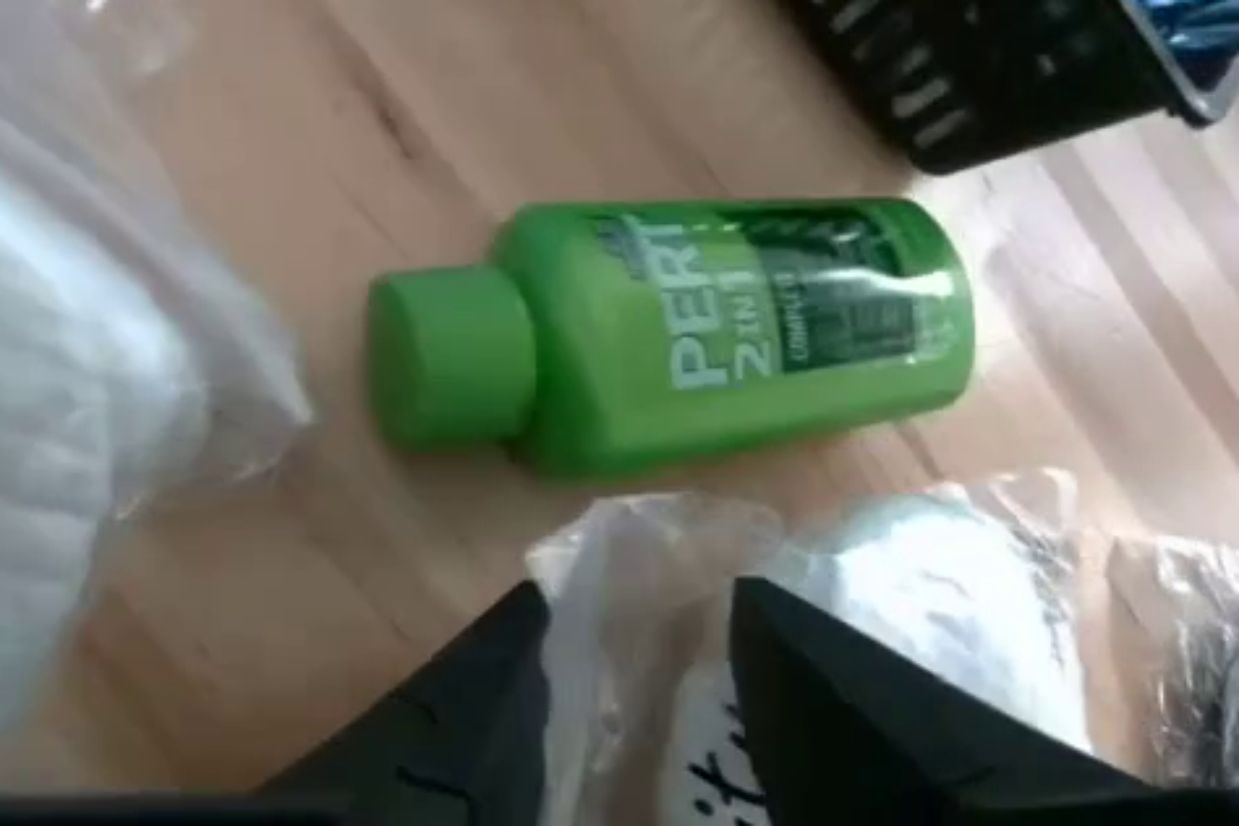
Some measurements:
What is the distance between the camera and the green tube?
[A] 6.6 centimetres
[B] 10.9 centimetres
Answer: B
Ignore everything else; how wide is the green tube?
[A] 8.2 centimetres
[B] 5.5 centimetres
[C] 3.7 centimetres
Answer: C
